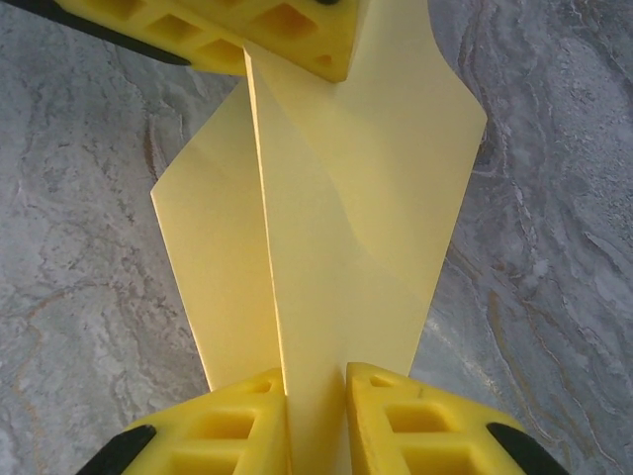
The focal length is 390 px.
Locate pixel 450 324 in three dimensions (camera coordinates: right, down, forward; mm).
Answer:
(46, 30, 133)

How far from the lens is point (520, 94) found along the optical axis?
0.187 m

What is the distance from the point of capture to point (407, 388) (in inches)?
3.04

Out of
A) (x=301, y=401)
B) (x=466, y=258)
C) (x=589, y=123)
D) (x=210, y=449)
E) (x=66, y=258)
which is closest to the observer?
(x=210, y=449)

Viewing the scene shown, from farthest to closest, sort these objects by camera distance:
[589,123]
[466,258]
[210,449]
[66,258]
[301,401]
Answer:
[589,123] > [466,258] > [66,258] > [301,401] > [210,449]

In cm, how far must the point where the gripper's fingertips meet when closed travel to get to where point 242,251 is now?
4.7

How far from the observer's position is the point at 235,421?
7.2 centimetres

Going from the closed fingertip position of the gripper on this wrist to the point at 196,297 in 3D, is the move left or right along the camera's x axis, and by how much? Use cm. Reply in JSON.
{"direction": "left", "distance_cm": 3.7}

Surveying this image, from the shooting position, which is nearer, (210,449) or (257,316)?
(210,449)

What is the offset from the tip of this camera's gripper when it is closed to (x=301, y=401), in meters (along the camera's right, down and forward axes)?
(-0.004, -0.002, -0.014)

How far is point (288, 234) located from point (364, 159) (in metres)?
0.038

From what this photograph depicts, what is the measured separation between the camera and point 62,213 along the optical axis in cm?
11.3

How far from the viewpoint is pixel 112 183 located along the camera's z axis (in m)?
0.120

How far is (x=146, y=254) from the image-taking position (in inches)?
4.53

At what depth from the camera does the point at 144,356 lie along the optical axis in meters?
0.105

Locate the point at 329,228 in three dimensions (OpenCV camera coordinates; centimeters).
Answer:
(0.3, -0.2, 9.3)

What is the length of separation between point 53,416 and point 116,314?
2.8cm

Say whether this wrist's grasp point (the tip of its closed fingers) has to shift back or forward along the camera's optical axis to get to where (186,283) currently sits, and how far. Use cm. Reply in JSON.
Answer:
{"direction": "forward", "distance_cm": 2.1}

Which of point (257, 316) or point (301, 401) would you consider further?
point (257, 316)

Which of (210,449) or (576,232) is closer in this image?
(210,449)

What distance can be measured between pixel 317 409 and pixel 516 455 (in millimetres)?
40

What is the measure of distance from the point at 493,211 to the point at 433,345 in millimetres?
63

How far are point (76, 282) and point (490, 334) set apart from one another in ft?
0.436

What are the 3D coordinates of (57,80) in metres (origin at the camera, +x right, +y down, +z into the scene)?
(-0.087, -0.052, 0.127)

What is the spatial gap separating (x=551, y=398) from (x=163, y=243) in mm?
139

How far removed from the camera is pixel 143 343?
4.19 inches

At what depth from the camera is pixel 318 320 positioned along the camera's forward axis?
86 millimetres
